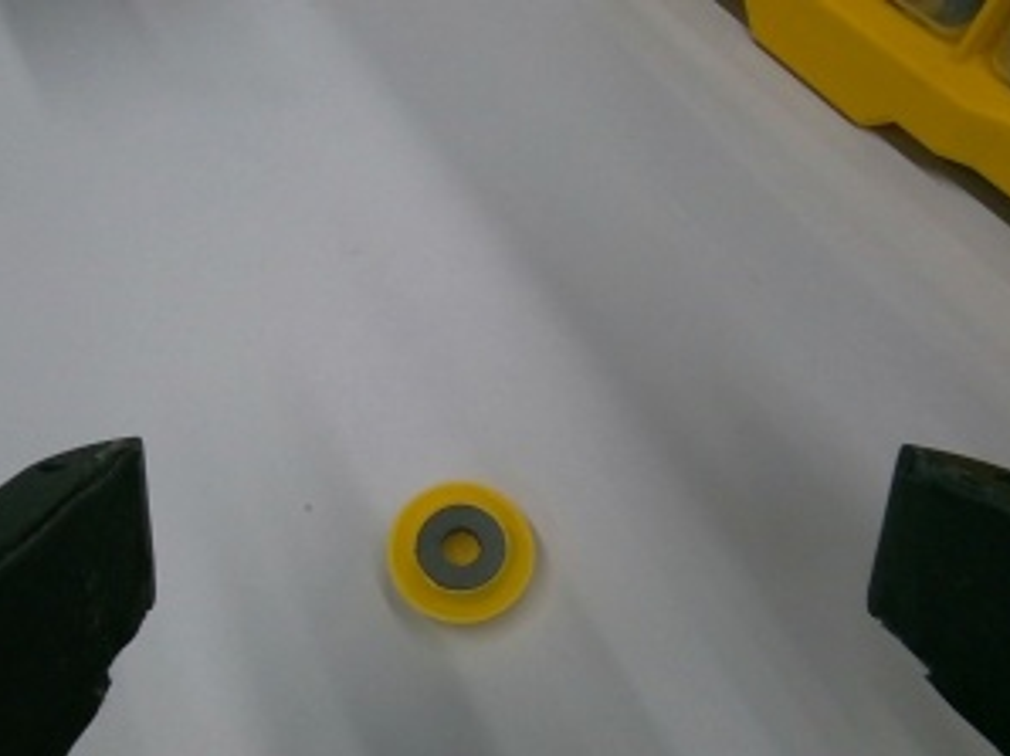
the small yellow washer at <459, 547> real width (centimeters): 2.9
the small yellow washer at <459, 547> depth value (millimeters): 153
